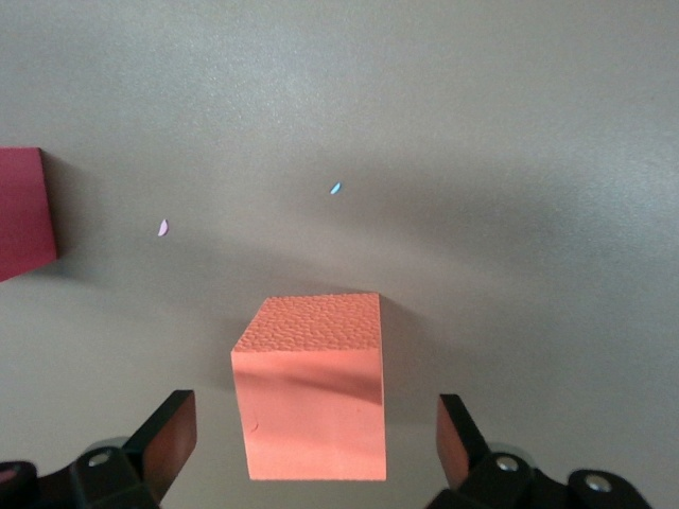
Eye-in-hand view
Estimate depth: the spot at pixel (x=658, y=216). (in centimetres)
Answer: The camera is 19.2 centimetres from the spot at pixel (x=658, y=216).
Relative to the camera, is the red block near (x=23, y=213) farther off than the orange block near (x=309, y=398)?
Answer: Yes.
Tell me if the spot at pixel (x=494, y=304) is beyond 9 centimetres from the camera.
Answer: Yes.
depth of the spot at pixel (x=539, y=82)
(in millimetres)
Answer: Close to 180 millimetres.
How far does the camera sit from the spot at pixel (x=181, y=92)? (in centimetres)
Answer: It's roughly 19.1 centimetres from the lens.
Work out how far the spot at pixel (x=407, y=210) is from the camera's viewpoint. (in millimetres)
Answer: The camera is 199 millimetres from the spot at pixel (x=407, y=210).
